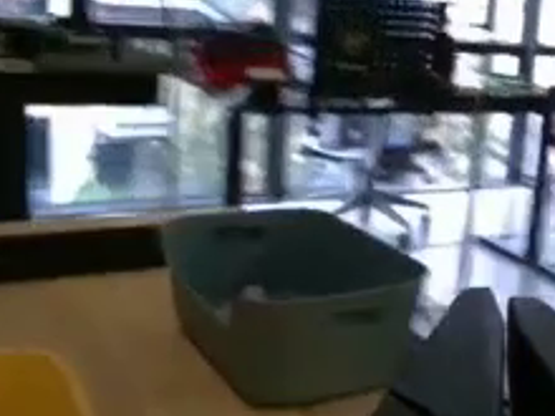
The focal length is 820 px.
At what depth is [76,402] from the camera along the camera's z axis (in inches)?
15.24

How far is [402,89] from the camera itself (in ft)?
8.537

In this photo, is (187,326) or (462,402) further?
(187,326)

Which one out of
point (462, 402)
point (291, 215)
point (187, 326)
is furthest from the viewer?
point (291, 215)

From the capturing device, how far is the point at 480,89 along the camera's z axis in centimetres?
276.5

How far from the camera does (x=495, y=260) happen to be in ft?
11.479

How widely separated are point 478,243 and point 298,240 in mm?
3121

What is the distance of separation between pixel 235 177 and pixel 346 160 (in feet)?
3.156

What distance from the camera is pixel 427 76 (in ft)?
8.583

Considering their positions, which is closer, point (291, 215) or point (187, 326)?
point (187, 326)

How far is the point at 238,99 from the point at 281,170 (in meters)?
1.076

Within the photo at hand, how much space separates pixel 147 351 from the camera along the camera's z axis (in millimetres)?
625

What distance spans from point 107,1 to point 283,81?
1.363 metres

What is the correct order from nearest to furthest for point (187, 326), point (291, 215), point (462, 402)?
point (462, 402) → point (187, 326) → point (291, 215)

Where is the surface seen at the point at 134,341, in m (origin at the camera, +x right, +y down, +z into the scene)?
(-0.102, 0.099, 0.640)

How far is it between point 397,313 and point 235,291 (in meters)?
0.185

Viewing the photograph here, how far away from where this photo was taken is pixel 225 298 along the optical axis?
0.680 m

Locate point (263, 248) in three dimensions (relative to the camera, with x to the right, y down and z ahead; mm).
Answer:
(-9, 34, 707)

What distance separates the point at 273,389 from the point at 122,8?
334.9 centimetres

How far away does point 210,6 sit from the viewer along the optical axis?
148.39 inches

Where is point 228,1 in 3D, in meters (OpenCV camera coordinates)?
(-0.208, -0.940, 3.783)

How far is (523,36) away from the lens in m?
4.456

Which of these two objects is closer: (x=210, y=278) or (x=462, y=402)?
(x=462, y=402)
